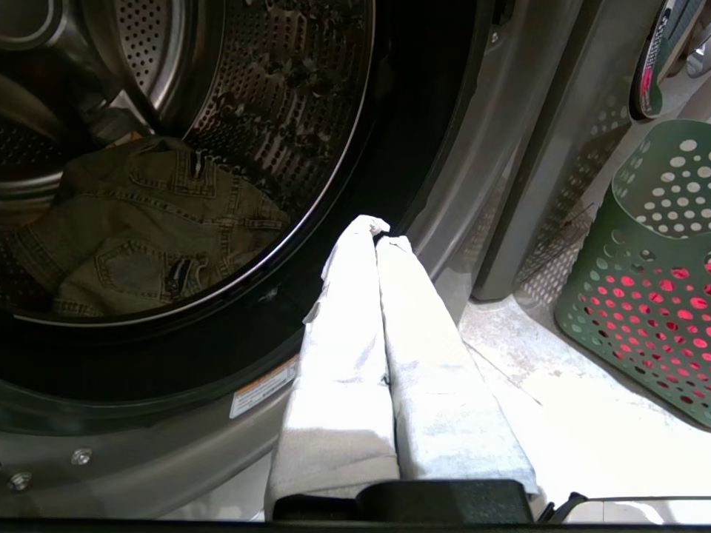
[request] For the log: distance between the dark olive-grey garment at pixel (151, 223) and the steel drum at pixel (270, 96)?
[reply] About 25.8 cm.
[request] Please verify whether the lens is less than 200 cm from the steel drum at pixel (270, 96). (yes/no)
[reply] Yes.
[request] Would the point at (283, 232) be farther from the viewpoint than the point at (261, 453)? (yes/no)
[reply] Yes.
